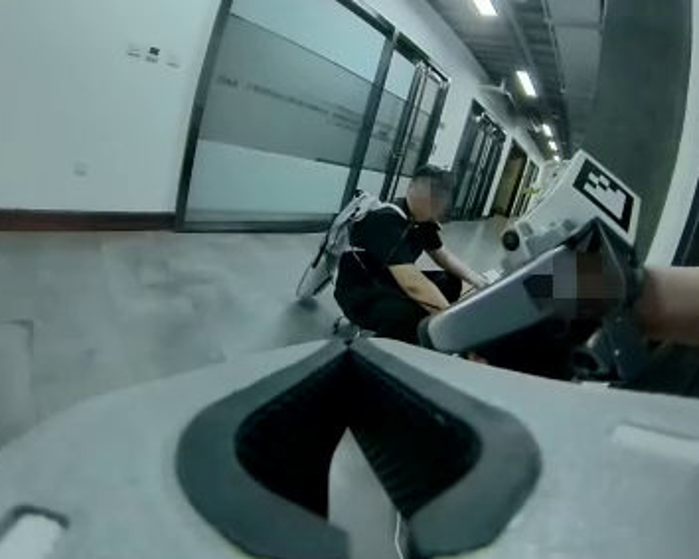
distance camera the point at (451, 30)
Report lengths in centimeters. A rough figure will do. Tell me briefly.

Roughly 337 centimetres from the viewpoint.

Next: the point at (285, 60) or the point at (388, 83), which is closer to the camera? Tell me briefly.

Going with the point at (285, 60).

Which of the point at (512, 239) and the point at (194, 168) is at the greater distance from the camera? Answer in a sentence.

The point at (194, 168) sits farther back.

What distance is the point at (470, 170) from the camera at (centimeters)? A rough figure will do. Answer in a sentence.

The depth is 481 centimetres.

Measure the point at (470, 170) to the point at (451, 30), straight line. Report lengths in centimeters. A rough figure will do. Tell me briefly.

242 centimetres or so.

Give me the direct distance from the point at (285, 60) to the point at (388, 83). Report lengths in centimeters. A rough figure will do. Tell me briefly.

Best guess: 152 centimetres.

